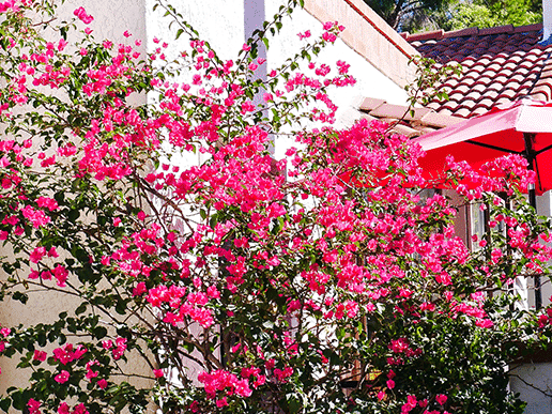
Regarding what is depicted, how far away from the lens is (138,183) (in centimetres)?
405

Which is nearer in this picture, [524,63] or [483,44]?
[524,63]

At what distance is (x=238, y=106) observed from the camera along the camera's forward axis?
4.28 m

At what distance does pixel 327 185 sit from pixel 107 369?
1138mm

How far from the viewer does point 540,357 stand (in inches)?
163

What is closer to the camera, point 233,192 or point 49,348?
point 233,192

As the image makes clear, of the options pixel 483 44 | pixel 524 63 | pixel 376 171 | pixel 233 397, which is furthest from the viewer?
pixel 483 44

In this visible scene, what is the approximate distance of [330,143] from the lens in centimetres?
444

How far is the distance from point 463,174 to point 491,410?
1.04 metres

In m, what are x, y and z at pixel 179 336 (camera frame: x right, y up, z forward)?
(-0.39, -0.52, 4.01)

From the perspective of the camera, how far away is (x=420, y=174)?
4.53 meters

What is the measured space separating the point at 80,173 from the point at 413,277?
1.40 meters

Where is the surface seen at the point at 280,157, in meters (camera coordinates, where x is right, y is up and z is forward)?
(0.03, 0.28, 5.70)

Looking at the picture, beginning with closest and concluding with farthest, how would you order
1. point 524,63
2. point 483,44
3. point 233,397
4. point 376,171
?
point 233,397
point 376,171
point 524,63
point 483,44

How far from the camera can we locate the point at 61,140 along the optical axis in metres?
4.19

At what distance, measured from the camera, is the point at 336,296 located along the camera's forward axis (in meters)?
3.87

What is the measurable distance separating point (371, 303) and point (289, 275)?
0.35 m

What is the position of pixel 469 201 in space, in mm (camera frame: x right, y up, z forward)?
(877, 25, 4430)

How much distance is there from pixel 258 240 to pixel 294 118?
972 mm

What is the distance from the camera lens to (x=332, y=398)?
3.93 meters

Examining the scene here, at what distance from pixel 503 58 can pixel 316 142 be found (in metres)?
7.45

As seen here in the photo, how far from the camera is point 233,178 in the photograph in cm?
374

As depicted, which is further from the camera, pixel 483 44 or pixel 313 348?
pixel 483 44
